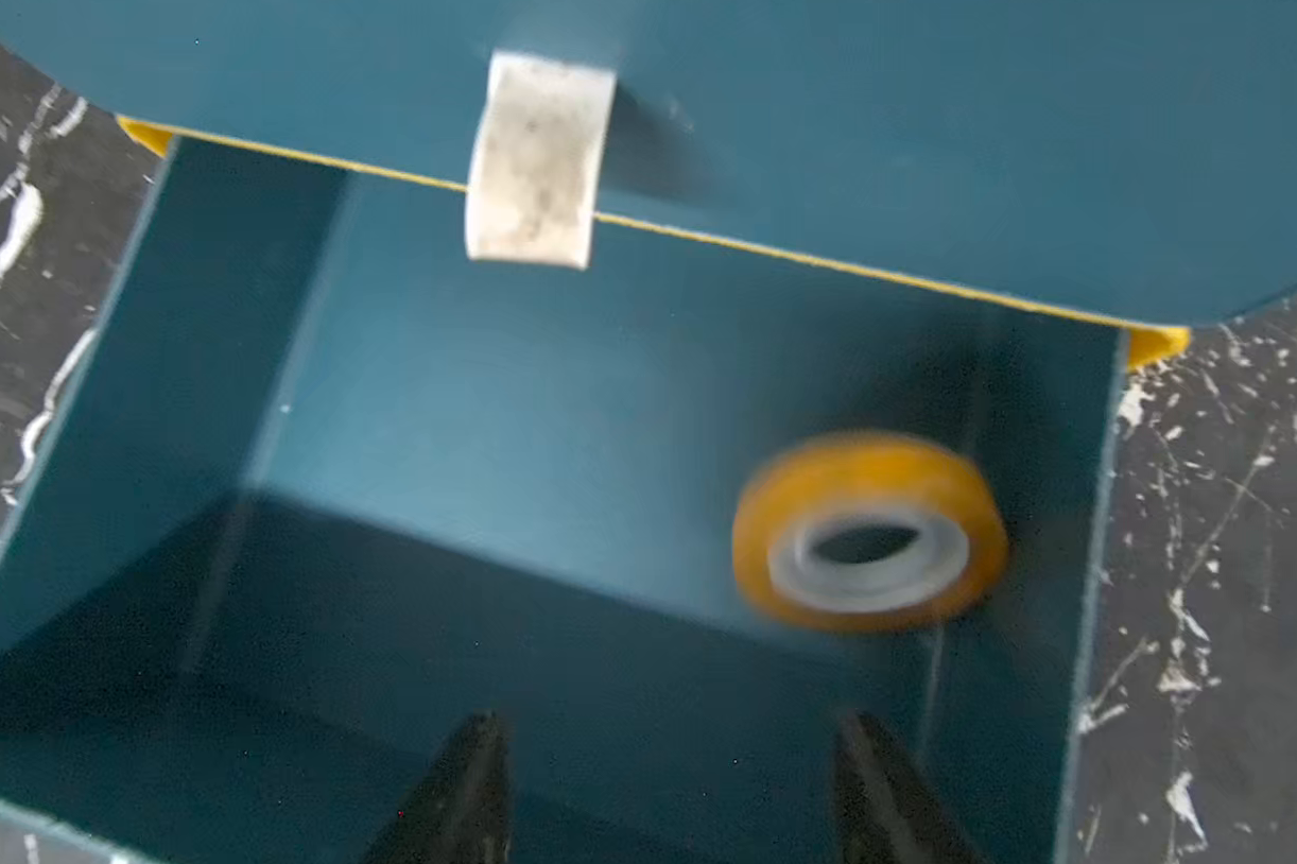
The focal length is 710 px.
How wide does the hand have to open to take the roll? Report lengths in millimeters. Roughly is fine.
56
